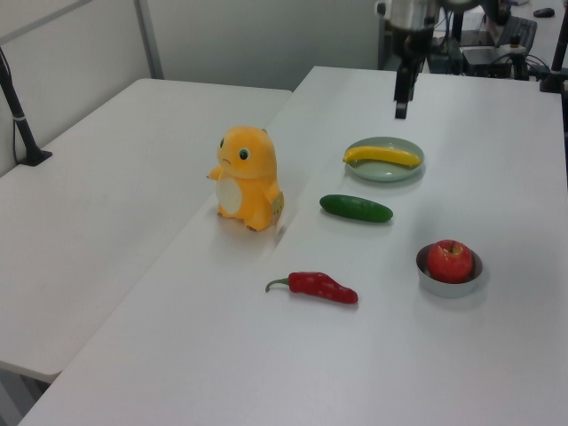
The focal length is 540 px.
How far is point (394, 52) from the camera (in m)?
1.013
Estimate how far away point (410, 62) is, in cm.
100.3
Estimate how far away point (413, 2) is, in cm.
93.8
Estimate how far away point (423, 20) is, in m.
0.954
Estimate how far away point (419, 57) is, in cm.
99.9
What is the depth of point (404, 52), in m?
0.998
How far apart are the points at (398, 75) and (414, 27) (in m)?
0.087
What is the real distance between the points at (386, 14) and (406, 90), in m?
0.147
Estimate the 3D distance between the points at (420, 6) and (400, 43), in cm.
7.4
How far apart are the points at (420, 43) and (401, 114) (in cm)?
13.6
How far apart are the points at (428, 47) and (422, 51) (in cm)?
1.4
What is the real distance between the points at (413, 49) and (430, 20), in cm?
5.8
